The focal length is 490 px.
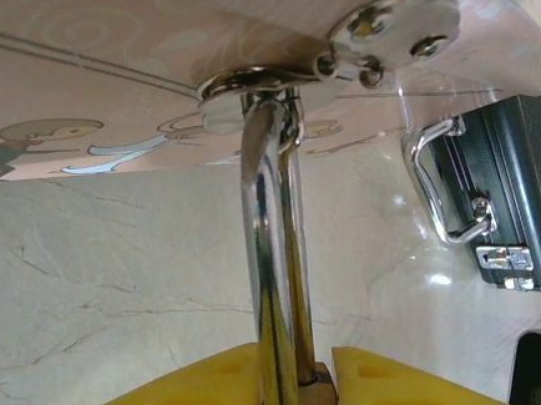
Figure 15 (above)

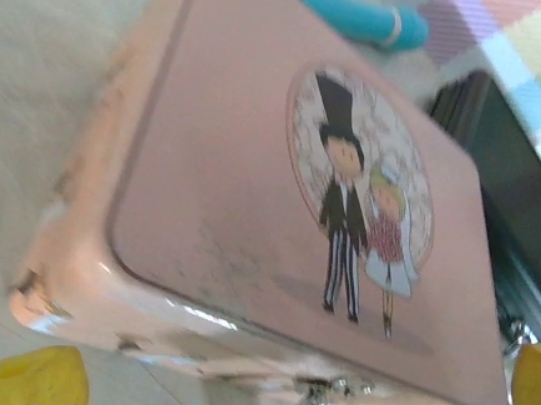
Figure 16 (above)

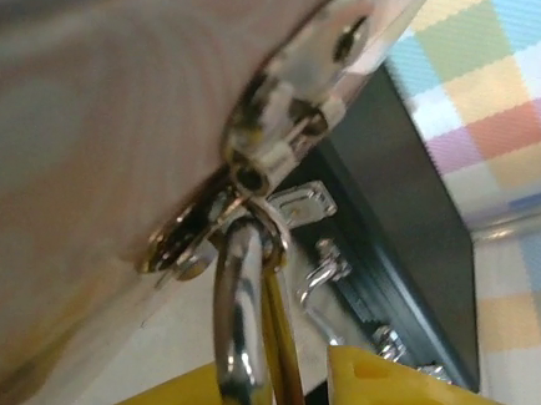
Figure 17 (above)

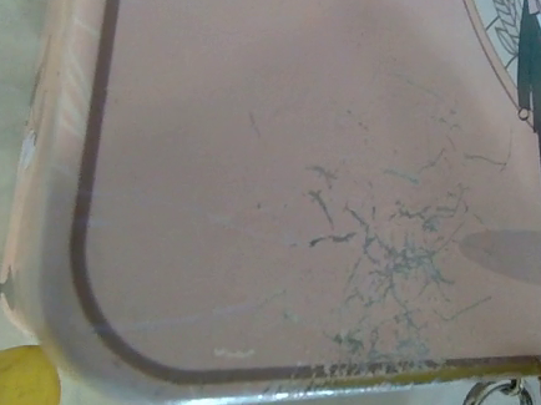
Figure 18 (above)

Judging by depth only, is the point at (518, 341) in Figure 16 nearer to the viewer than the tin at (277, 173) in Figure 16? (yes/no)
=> no
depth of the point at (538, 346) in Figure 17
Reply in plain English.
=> The depth is 71.7 centimetres.
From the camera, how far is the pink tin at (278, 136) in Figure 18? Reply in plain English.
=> Somewhere near 8.0 centimetres.
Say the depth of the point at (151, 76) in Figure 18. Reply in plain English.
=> That's 7.2 centimetres.
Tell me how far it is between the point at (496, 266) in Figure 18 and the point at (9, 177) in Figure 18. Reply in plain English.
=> Approximately 11.5 centimetres.
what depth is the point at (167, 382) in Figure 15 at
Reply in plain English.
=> The depth is 7.6 centimetres.
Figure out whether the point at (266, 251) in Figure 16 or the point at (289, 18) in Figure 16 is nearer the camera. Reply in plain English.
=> The closer one is the point at (266, 251) in Figure 16.
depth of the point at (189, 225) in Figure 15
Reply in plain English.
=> About 17.5 centimetres from the camera.
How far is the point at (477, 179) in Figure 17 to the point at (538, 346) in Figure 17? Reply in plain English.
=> 26.8 centimetres or so.
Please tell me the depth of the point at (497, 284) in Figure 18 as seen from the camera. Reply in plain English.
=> Estimated at 9.7 centimetres.
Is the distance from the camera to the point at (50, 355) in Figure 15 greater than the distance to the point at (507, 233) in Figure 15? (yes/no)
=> no
